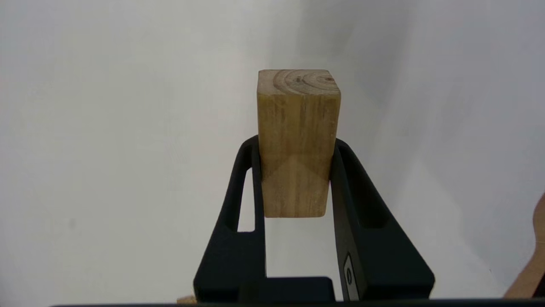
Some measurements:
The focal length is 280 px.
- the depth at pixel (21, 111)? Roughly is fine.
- 9 inches
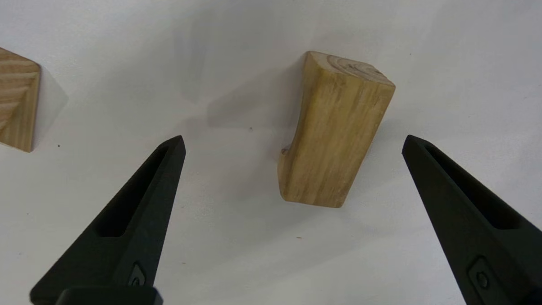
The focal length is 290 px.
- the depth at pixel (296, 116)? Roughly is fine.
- 6 inches
